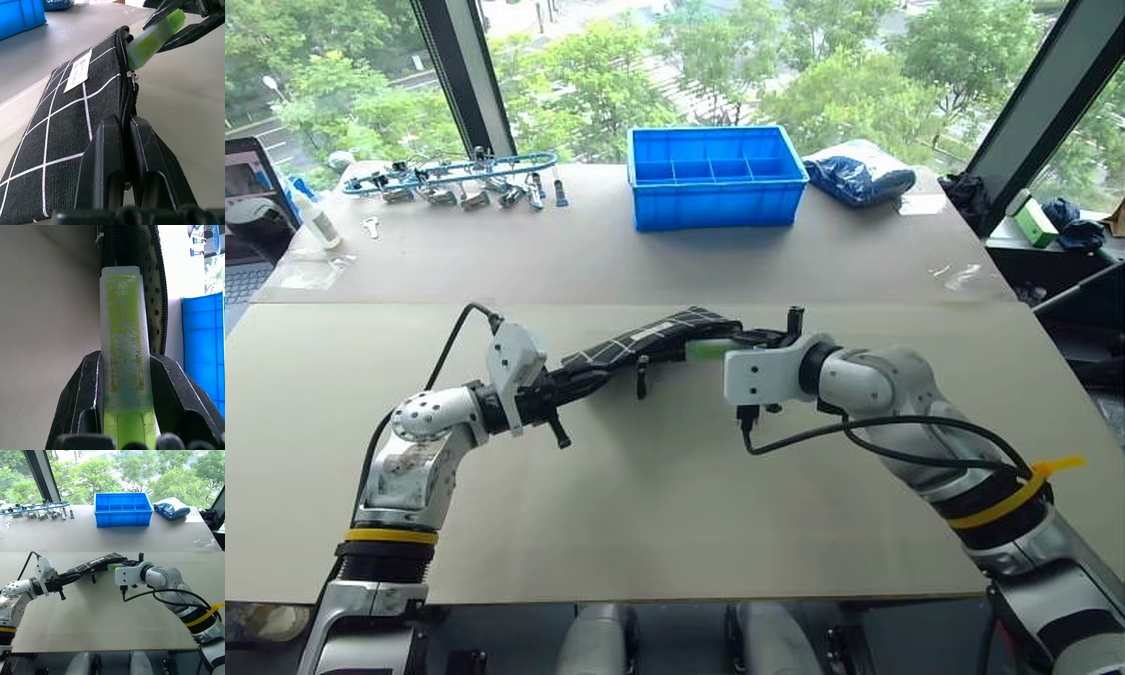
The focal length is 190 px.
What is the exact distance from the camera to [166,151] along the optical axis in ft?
0.223

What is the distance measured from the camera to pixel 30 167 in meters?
0.128

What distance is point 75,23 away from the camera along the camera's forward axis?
0.501 meters

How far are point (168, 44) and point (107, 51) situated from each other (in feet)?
0.270

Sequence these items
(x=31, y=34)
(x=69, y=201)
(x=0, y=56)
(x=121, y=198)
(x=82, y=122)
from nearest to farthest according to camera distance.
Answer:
1. (x=121, y=198)
2. (x=69, y=201)
3. (x=82, y=122)
4. (x=0, y=56)
5. (x=31, y=34)

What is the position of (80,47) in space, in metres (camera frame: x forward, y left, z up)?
(0.377, 0.065, 0.132)

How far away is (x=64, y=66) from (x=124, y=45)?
10.8cm

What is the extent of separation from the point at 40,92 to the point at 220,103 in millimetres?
245

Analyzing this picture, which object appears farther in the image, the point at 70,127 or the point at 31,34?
the point at 31,34

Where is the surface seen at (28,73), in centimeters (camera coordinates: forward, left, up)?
(30.0, 13.8, 6.5)

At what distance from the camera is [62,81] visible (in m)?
0.195

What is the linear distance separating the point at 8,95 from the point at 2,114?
0.128 feet

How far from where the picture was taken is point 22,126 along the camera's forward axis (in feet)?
0.699

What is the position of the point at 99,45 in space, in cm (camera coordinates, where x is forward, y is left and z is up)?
(18.0, 1.2, 6.6)

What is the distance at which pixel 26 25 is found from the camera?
0.445 meters

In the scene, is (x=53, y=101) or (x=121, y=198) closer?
(x=121, y=198)

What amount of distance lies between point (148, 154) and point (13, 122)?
0.200m

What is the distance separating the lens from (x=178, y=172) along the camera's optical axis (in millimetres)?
63

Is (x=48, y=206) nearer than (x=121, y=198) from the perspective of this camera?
No

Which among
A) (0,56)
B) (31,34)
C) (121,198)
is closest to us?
(121,198)

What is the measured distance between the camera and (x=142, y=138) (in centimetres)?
7.1

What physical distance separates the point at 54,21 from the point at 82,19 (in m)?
0.077

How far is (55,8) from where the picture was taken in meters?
0.583
